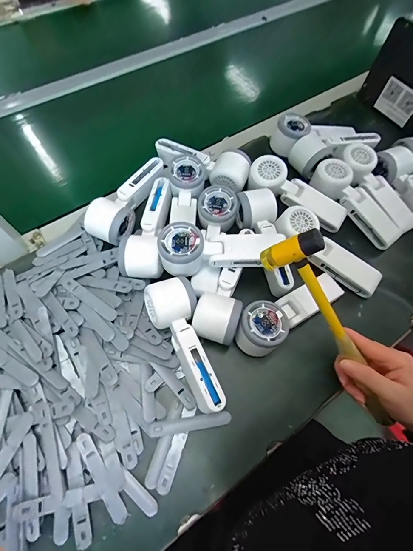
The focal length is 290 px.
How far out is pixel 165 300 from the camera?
362 millimetres

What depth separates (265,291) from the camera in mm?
421

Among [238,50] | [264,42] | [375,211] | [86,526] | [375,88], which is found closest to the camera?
[86,526]

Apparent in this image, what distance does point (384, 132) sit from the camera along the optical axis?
0.589 metres

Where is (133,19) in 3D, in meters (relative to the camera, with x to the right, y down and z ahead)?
(-0.263, -0.917, 1.035)

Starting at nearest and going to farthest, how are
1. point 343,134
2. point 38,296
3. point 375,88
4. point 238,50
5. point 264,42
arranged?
point 38,296 < point 343,134 < point 375,88 < point 264,42 < point 238,50

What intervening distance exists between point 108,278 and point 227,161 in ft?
0.840

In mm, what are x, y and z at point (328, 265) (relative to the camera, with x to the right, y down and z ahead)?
(175, -15, 413)

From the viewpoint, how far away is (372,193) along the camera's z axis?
0.463 meters

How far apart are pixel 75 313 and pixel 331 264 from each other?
0.352 metres

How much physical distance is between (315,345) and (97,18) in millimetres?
1237

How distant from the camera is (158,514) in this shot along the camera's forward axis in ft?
0.993

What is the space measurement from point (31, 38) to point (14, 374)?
1181 mm

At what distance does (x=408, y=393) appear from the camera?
305mm

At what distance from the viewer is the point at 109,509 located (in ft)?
0.986

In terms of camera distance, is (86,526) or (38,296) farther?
(38,296)

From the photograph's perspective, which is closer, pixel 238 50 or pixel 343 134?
pixel 343 134

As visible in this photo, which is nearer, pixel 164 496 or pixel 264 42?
pixel 164 496

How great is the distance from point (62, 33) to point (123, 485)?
1.325 metres

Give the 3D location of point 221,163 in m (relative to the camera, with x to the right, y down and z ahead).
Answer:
(0.024, -0.181, 0.463)

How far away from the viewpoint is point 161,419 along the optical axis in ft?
1.101

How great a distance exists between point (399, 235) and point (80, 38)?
121.1 cm

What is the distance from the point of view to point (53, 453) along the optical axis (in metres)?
0.305
